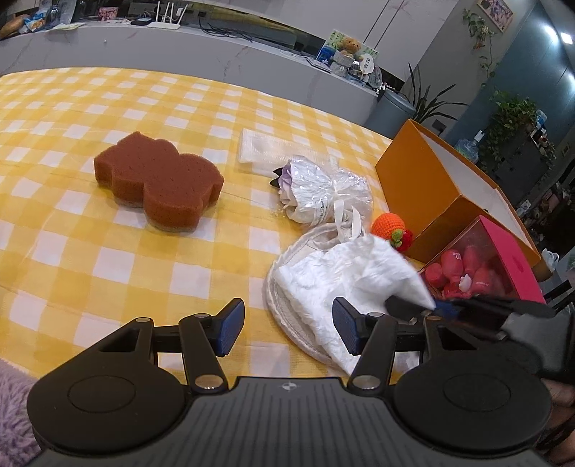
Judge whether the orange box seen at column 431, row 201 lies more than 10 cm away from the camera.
Yep
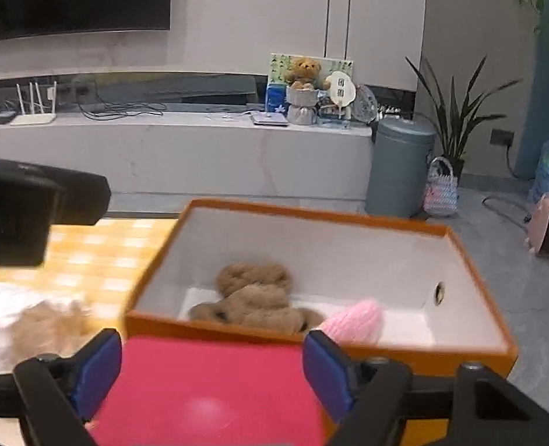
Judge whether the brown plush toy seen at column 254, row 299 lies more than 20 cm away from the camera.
Yep
